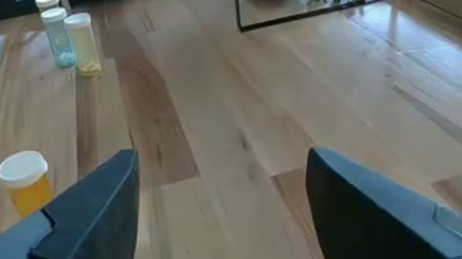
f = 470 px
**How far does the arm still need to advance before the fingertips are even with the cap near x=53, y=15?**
39.2cm

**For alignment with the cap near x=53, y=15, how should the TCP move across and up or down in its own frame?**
left by 15.2cm and down by 4.6cm

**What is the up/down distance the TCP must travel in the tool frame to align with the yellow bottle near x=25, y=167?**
down by 8.1cm

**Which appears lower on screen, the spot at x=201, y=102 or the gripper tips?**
the gripper tips

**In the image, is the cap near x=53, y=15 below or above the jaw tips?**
above

